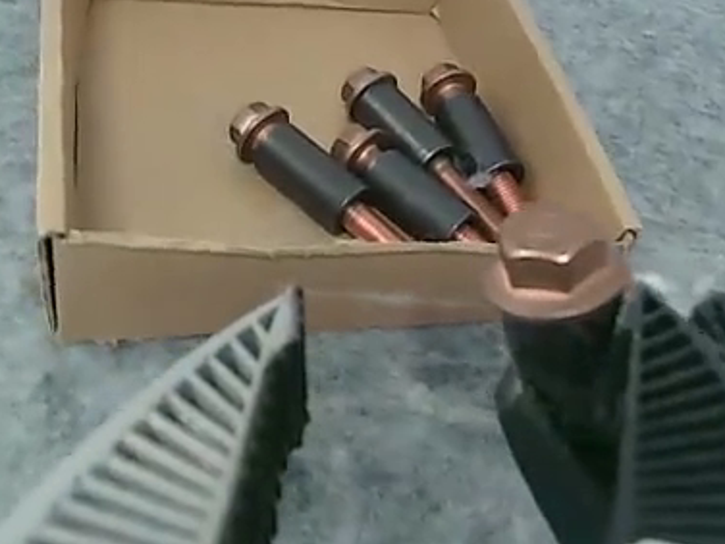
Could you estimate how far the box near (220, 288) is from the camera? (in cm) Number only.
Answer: 21.1
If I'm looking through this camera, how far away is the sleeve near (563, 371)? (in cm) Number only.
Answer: 12.0
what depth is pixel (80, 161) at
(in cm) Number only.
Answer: 25.5
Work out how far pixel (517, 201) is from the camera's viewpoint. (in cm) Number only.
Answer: 26.7
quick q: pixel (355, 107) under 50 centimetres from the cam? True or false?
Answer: true
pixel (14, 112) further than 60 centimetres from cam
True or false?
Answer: false
